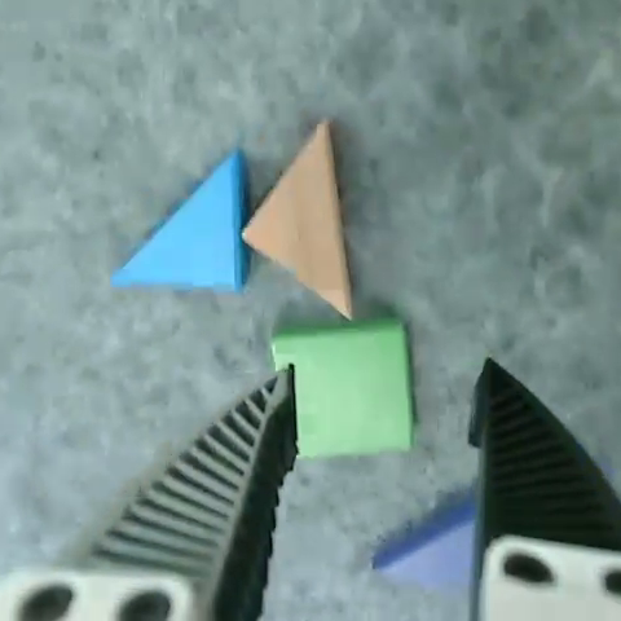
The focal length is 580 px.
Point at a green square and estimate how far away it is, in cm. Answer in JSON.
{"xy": [347, 387], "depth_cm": 15.6}
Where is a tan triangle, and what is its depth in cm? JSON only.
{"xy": [308, 227], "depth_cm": 14.4}
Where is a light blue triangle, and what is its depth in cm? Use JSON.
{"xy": [192, 239], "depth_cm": 14.8}
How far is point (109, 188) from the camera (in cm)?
15.3
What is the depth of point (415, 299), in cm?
15.6
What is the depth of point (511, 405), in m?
0.110
